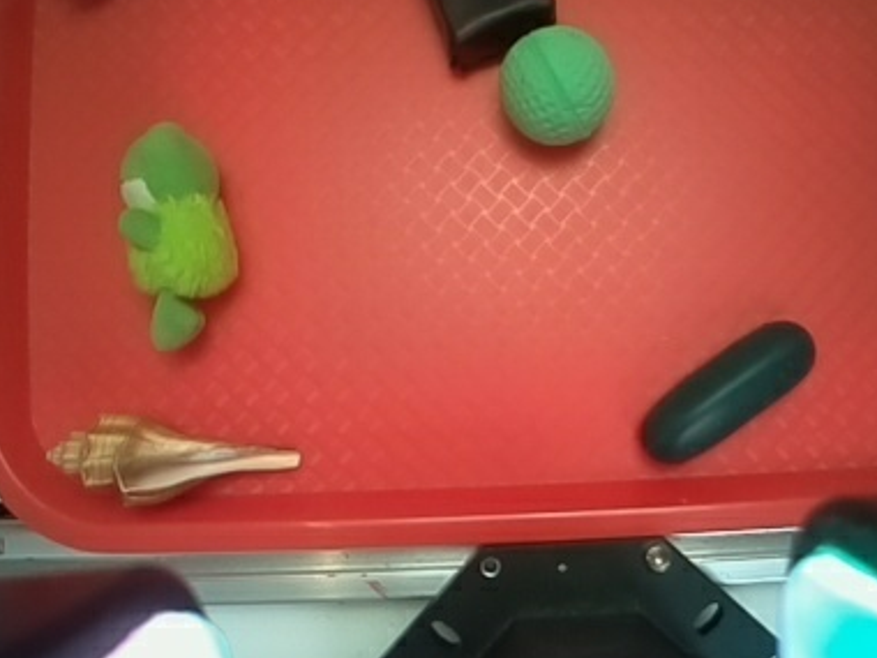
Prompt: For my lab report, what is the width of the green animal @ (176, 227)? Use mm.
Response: Best guess: 33mm.

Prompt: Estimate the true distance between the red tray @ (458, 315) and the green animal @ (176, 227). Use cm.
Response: About 10cm.

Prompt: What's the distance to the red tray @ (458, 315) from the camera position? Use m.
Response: 0.29m.

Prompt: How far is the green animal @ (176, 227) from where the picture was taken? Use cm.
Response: Estimated at 25cm.

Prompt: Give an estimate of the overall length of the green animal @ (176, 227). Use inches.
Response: 3in, roughly.

